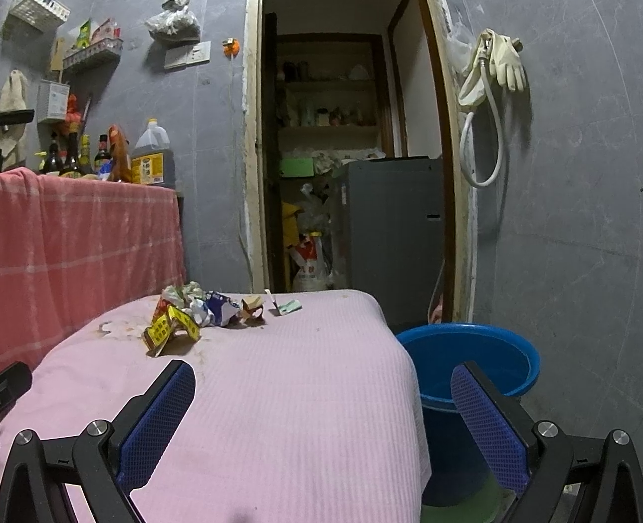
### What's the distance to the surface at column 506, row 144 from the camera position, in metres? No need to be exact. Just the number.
0.83

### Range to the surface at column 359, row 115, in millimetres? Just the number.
2104

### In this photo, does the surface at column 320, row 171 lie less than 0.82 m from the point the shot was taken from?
no

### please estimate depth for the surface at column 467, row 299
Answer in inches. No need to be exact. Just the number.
40

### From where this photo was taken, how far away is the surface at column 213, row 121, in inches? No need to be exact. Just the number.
34

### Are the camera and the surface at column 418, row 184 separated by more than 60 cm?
yes

